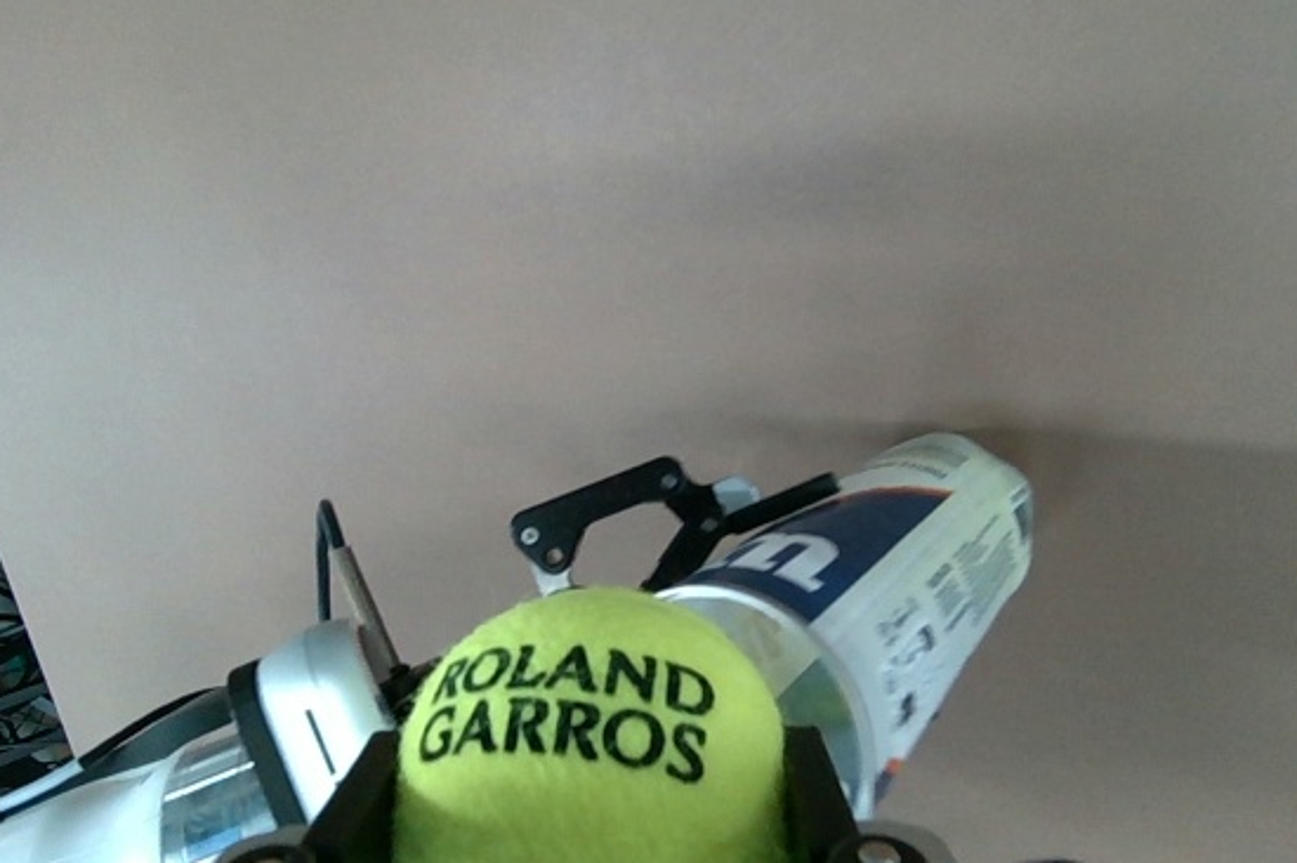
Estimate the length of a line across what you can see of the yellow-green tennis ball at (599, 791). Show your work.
Physical size ≈ 5.5 cm
Edges: (399, 791), (781, 791)
Apparent size = 781 - 399 = 382 px
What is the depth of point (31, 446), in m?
0.94
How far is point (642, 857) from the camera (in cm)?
11.9
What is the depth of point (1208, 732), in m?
0.36
